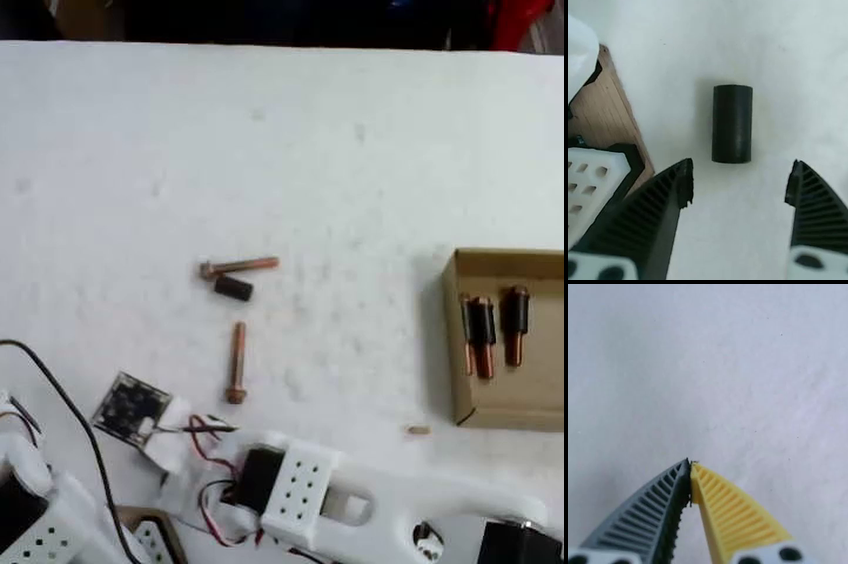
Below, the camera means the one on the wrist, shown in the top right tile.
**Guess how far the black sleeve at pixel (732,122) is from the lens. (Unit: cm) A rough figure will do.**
13 cm

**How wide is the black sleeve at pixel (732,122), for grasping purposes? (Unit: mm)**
18 mm

